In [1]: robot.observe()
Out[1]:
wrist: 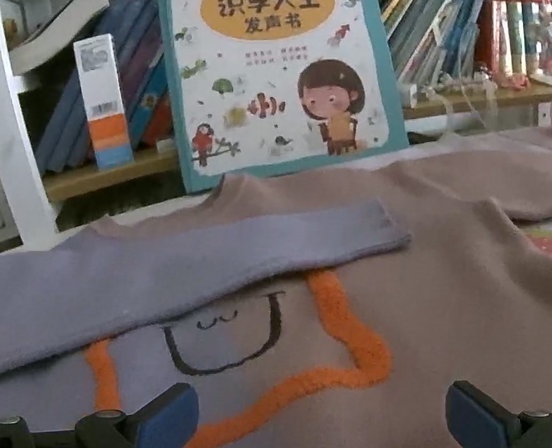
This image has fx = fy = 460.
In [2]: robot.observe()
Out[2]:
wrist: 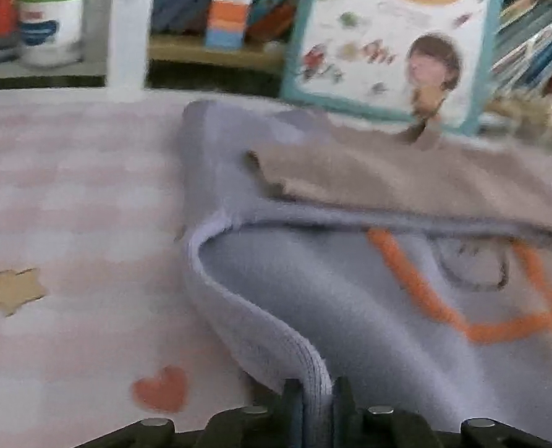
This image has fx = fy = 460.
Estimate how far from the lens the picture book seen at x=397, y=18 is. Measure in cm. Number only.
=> 48.3
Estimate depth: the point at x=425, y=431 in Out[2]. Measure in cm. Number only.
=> 8.3
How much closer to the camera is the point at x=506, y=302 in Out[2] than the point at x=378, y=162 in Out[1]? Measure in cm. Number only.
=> 20.5
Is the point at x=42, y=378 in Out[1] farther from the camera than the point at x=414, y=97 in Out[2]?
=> No.
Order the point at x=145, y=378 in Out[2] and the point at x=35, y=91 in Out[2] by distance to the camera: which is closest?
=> point at x=145, y=378 in Out[2]
